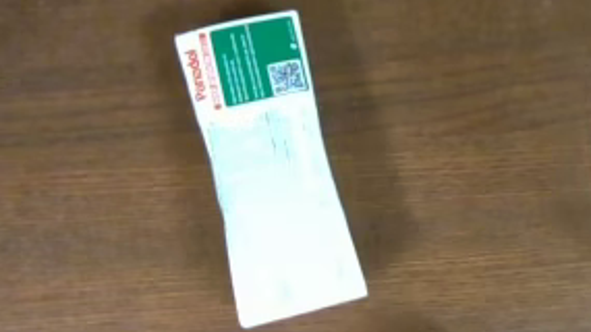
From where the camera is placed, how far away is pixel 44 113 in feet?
1.038

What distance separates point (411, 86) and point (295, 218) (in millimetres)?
86

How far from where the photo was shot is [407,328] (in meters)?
0.290

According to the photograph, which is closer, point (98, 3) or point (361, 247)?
point (361, 247)

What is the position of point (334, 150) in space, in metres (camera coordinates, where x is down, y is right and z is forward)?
(-0.007, 0.018, 0.303)

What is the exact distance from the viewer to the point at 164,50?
0.315 metres

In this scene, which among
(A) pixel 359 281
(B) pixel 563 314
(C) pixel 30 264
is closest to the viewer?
(A) pixel 359 281

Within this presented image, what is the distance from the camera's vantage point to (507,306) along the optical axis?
287mm

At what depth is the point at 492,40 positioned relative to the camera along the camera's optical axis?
303mm

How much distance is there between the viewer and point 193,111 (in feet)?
1.019

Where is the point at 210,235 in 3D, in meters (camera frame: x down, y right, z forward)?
(0.030, -0.035, 0.303)

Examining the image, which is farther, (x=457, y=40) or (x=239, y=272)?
(x=457, y=40)

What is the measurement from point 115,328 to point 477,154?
174mm

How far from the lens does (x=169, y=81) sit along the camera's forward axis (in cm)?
31.3

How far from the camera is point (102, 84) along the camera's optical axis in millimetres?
316

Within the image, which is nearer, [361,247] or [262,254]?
[262,254]

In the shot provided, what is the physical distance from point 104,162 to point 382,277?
13.0cm

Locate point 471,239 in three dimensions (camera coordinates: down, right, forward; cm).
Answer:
(3.3, 7.9, 29.2)

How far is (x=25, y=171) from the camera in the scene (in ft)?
1.030

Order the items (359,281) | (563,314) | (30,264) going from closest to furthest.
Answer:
(359,281) → (563,314) → (30,264)

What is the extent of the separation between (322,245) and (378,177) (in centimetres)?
5.2

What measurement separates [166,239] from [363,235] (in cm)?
8.5

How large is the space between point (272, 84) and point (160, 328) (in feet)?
0.377
